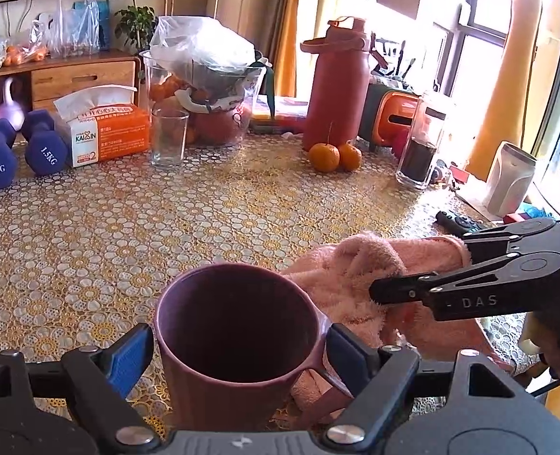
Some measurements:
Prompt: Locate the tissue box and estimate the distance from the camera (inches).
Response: <108, 132>, 17.8 in

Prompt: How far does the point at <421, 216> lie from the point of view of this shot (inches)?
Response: About 20.5 in.

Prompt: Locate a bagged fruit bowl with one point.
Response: <204, 82>

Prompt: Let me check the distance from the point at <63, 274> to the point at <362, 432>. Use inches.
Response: About 11.8 in.

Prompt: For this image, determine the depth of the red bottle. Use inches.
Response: It's roughly 22.6 in from the lens.

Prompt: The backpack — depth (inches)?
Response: I can't tell, because I don't see any backpack.

